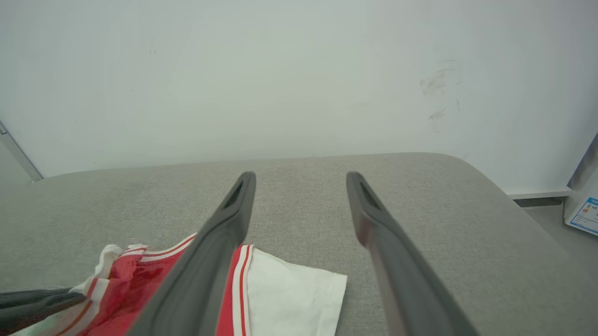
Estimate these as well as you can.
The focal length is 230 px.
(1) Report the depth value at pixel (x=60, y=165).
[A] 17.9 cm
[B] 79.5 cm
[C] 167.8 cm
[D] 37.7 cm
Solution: [B] 79.5 cm
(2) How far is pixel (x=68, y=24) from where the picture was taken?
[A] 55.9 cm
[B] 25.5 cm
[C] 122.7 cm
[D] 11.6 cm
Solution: [A] 55.9 cm
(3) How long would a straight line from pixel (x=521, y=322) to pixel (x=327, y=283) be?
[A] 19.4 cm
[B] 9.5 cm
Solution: [A] 19.4 cm
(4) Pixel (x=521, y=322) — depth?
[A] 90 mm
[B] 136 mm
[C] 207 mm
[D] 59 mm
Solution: [C] 207 mm
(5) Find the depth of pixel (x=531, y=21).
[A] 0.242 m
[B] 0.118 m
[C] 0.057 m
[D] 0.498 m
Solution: [D] 0.498 m
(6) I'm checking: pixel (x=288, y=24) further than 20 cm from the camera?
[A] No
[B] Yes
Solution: [B] Yes
